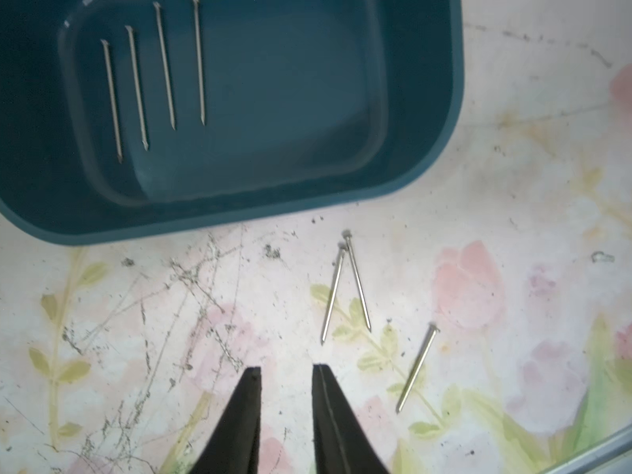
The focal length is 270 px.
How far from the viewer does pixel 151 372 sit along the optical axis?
20.3 centimetres

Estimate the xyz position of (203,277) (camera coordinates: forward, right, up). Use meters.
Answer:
(0.198, -0.088, -0.029)

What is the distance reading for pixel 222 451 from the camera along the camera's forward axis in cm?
5.9

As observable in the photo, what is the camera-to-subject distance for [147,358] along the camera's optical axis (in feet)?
0.66

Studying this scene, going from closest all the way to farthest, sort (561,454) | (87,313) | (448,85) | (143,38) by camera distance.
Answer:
(448,85) → (143,38) → (87,313) → (561,454)

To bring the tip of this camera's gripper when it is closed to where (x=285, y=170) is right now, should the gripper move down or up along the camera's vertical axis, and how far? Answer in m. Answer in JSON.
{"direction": "up", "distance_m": 0.095}

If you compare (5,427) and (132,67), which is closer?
(132,67)

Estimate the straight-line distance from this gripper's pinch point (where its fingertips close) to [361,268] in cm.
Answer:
12.4

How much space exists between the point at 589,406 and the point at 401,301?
0.17 metres

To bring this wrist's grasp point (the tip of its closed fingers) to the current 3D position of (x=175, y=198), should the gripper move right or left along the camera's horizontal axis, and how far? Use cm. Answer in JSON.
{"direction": "left", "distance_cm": 9.4}

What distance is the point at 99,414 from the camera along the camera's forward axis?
0.20 meters

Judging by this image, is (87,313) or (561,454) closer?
(87,313)

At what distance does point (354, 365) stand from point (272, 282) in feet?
0.30

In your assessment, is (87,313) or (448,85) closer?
(448,85)

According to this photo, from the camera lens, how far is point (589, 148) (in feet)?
0.70

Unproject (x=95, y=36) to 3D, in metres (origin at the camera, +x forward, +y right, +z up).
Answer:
(0.164, -0.151, 0.129)

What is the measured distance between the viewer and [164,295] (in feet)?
0.65

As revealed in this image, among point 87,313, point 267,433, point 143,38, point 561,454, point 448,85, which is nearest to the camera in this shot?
point 448,85

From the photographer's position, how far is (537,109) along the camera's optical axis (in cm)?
20.5

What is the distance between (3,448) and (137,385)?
0.13 meters

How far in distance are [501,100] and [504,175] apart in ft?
0.16

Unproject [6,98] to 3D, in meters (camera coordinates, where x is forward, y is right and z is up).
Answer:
(0.127, -0.171, 0.072)

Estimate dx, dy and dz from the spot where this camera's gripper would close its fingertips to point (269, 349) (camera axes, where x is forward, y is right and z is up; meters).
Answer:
(0.115, -0.028, -0.035)

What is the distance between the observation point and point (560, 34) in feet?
0.65

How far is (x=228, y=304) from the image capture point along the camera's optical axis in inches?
7.97

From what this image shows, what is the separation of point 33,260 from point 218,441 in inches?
9.10

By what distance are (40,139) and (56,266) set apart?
0.309 feet
